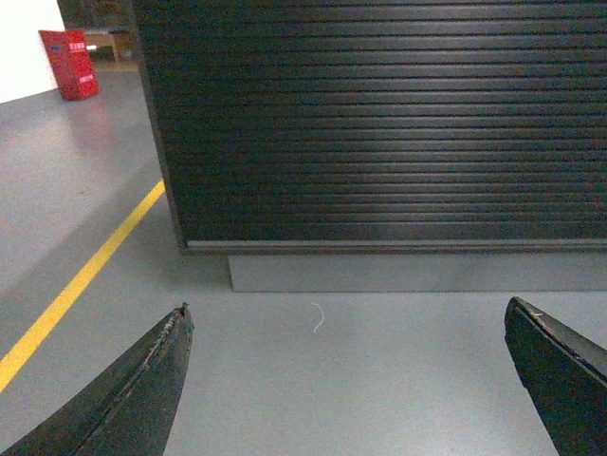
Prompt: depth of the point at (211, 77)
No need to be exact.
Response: About 677 mm.

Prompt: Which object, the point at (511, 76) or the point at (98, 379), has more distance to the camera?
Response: The point at (511, 76) sits farther back.

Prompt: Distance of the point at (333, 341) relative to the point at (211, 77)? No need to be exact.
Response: About 591 mm apart.

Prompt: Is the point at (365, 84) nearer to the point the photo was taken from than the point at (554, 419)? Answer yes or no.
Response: No.

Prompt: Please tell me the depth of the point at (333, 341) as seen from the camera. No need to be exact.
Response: I'd estimate 847 mm.

